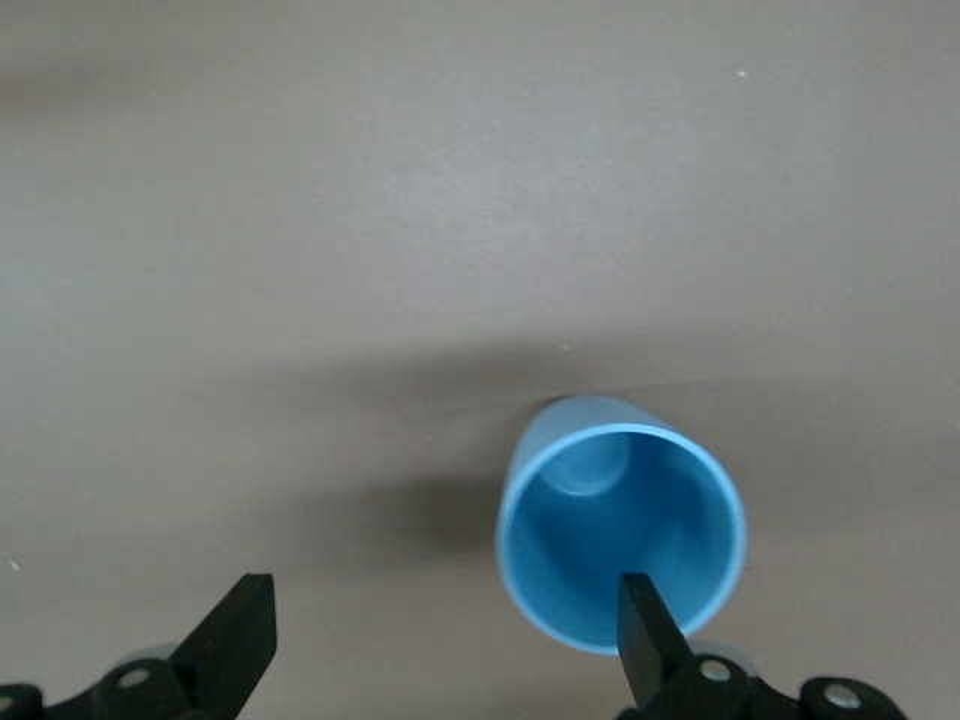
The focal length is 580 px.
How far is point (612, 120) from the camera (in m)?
0.262
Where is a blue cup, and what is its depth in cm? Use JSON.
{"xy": [611, 495], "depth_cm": 28.4}
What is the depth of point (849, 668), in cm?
30.4
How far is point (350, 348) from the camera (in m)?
0.282
